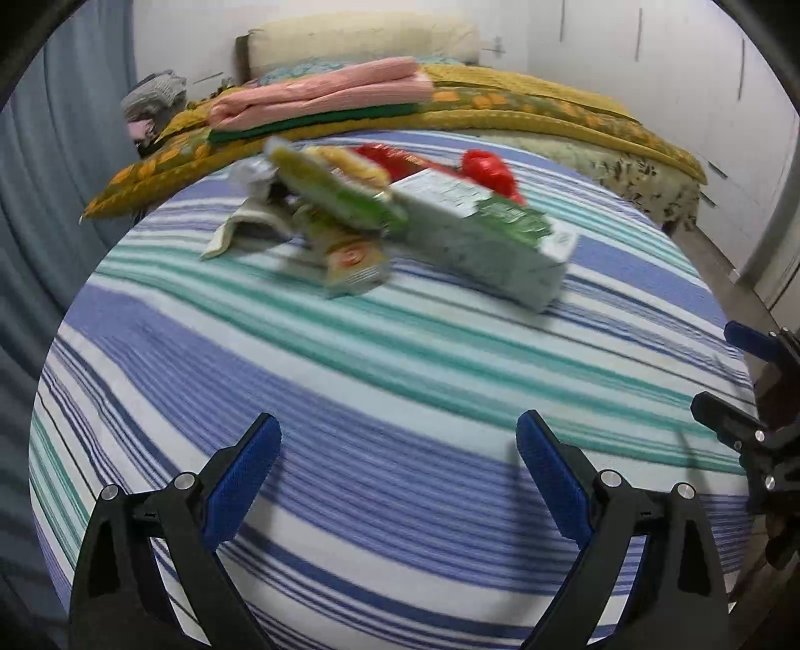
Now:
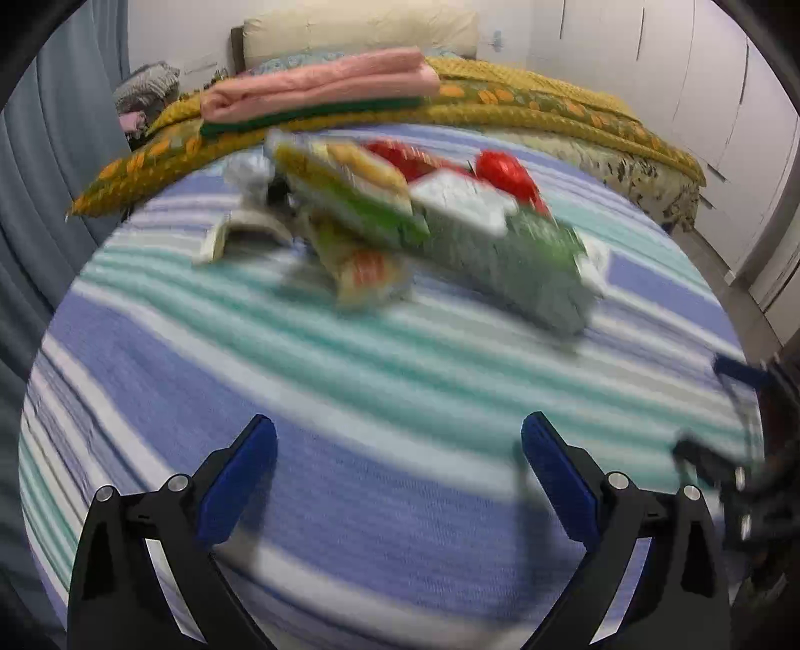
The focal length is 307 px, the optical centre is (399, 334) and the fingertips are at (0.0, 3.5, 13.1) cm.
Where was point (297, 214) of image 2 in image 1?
[296, 212]
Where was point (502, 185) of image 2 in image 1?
[483, 180]
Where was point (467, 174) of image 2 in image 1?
[449, 171]
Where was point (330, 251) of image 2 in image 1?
[322, 241]
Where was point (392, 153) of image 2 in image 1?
[377, 154]
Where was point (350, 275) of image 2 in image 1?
[339, 261]
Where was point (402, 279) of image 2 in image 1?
[386, 263]
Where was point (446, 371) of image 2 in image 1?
[422, 341]
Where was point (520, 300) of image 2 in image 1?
[493, 280]
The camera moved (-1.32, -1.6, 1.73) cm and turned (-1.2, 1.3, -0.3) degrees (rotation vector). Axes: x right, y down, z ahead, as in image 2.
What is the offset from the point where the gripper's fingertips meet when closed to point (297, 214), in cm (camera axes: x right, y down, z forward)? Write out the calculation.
Same point in image 1: (296, 212)
Lens distortion: too large to triangulate
Depth by eye ≈ 18.5 cm
Right of the camera ≈ -6.7 cm
Down from the camera ≈ -8.0 cm
From the fingertips = (right, down, depth) - fingertips = (-6.7, -8.0, 18.5) - (0.0, 3.5, 13.1) = (-6.7, -11.5, 5.4) cm
Is that point where the fingertips would close? no
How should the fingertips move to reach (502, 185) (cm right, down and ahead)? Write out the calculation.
Same point in image 1: (483, 180)
Lens distortion: too large to triangulate
Depth by eye ≈ 19.8 cm
Right of the camera ≈ 7.7 cm
Down from the camera ≈ -11.0 cm
From the fingertips = (right, down, depth) - fingertips = (7.7, -11.0, 19.8) - (0.0, 3.5, 13.1) = (7.7, -14.5, 6.7) cm
Is that point where the fingertips would close? no
